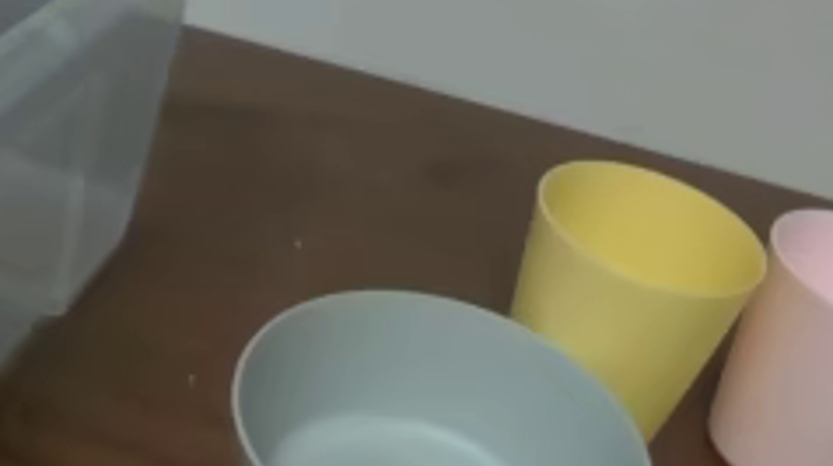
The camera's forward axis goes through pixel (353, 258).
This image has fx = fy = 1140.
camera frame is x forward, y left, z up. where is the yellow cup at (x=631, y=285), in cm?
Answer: (33.5, -8.2, -0.8)
